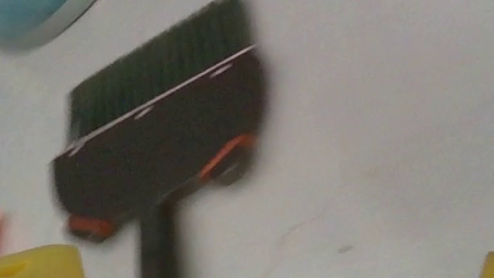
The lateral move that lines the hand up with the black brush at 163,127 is 0.066 m to the left.
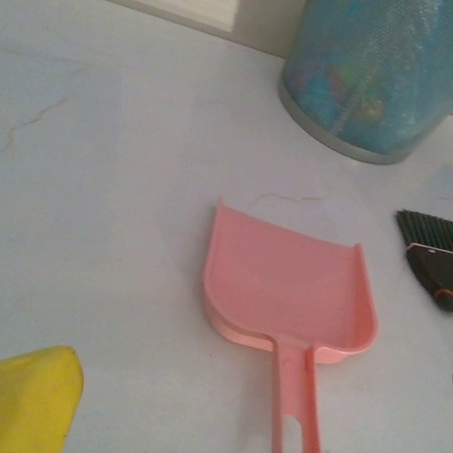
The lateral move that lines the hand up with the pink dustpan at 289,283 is 0.020 m to the right.
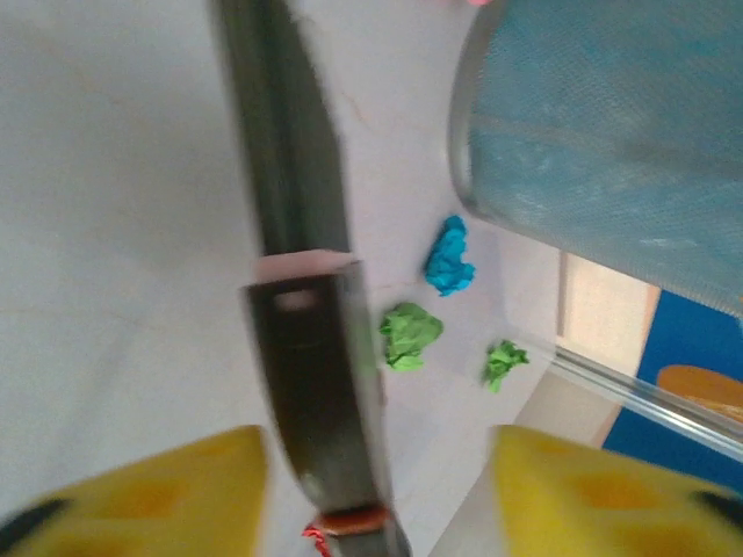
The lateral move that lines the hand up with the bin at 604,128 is 0.130 m to the right.
